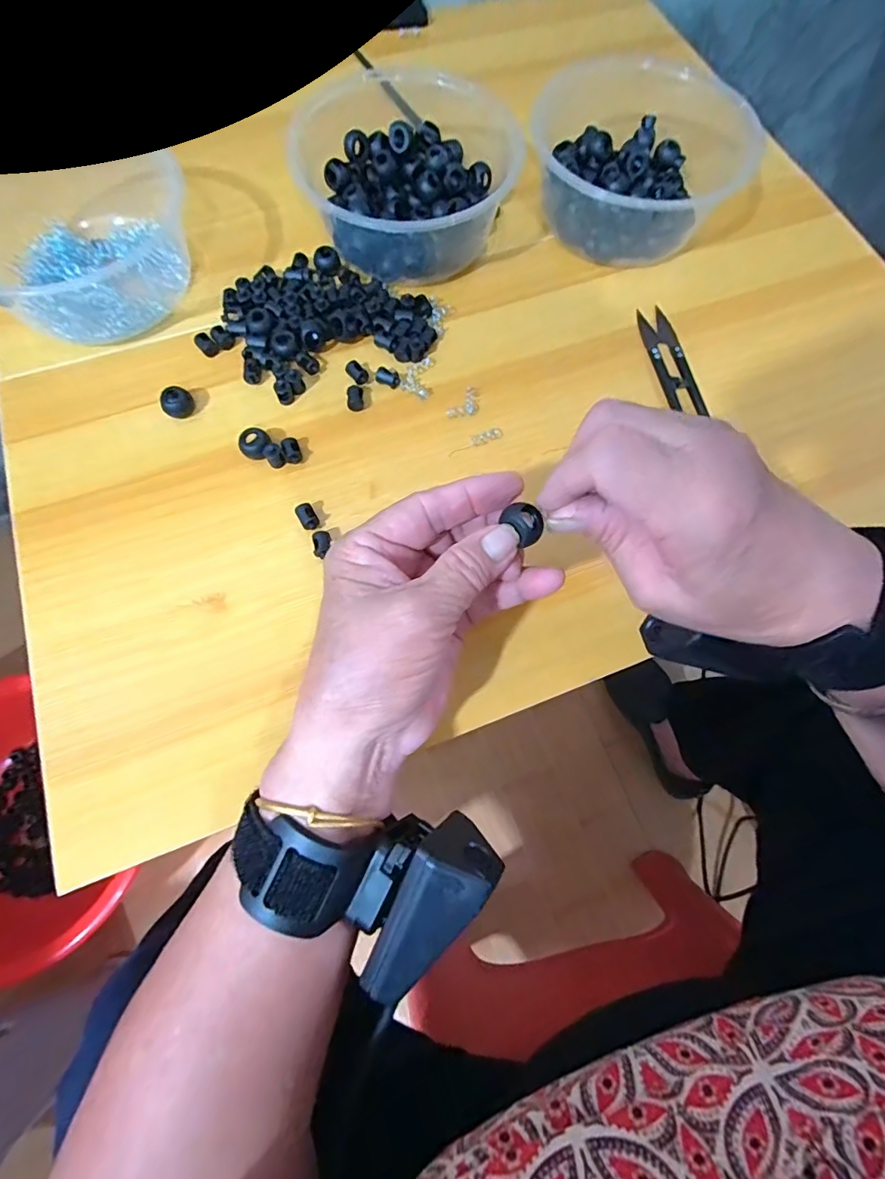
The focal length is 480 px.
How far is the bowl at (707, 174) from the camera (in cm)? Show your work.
Edges: (531, 141), (765, 141)
Real size ~ 16.3 cm
Size in the image = 765 - 531 = 234 px
Distance = focal length * real size / size in the image = 480 * 16.3 / 234 = 33.4 cm
